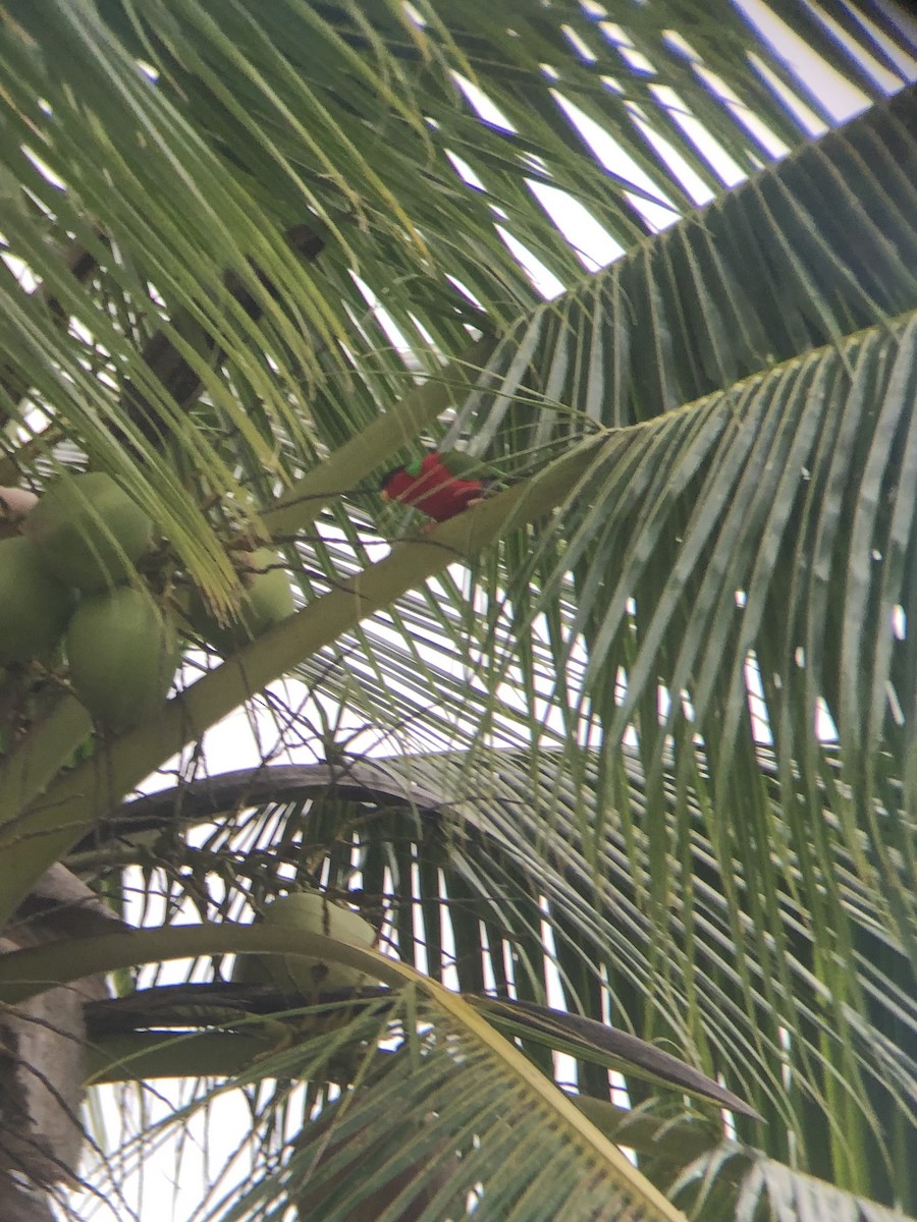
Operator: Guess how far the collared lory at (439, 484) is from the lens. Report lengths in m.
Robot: The depth is 2.937 metres.
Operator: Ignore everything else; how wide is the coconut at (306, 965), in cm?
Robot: I'd say 21.7 centimetres.
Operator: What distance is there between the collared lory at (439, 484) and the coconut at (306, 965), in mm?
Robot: Just about 754 millimetres.
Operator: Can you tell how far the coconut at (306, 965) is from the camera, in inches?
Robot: The camera is 120.8 inches from the coconut at (306, 965).
